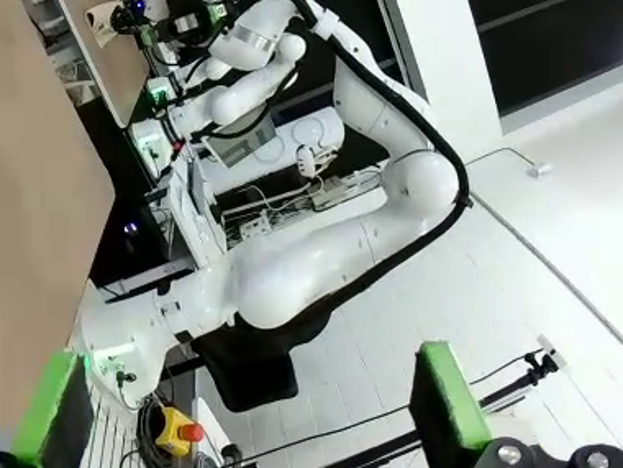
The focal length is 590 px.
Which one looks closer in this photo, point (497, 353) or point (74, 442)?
point (74, 442)

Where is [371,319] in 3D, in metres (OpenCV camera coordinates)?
(0.402, 0.567, 3.911)

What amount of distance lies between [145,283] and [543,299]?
8.024 ft

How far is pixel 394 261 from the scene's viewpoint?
3.334ft

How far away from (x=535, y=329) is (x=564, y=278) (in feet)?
1.33

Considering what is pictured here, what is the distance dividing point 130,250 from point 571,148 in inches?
141.36

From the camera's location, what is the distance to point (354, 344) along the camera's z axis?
3.79 metres

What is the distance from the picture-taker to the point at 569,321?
3.28 m

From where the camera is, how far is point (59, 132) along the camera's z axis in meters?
0.91

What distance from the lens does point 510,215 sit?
421.9cm

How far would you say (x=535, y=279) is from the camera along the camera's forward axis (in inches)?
143.48

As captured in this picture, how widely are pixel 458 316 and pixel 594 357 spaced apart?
3.064 ft

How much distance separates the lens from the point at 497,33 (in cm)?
477.2

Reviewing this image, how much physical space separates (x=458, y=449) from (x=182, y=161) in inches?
99.40

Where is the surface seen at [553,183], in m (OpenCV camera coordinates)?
(1.875, -0.368, 4.323)

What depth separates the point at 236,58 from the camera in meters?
0.96

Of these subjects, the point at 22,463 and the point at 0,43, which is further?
the point at 0,43

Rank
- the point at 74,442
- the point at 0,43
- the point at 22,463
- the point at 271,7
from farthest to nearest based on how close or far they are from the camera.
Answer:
the point at 271,7, the point at 0,43, the point at 74,442, the point at 22,463

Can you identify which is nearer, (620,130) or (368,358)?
(368,358)

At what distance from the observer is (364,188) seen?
17.520 ft

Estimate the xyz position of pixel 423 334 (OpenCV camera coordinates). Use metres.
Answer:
(0.707, 0.627, 3.643)

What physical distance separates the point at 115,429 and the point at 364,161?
470.1cm

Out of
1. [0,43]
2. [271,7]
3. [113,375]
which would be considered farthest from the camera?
[113,375]
